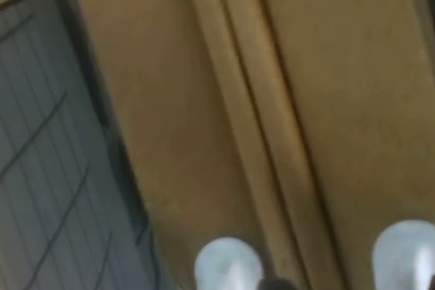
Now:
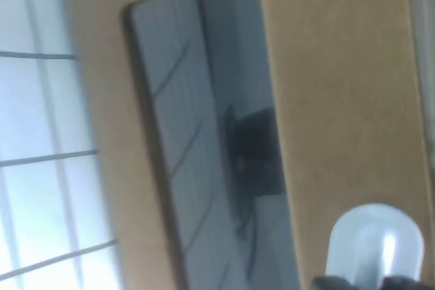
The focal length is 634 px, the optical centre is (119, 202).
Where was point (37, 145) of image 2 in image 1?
out of view
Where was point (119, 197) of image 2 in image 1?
out of view
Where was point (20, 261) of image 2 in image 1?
out of view
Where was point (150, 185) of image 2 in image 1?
out of view
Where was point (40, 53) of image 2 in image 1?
out of view
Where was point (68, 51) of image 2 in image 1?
out of view
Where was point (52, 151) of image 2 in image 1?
out of view
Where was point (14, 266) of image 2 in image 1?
out of view
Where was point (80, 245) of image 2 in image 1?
out of view
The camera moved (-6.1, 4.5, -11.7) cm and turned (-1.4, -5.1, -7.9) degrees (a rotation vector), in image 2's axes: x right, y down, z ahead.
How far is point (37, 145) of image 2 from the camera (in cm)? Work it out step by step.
In image 1: out of view, so can't triangulate
Depth ~ 30.8 cm
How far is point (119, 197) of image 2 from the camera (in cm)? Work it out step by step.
In image 1: out of view, so can't triangulate
Depth ~ 33.0 cm
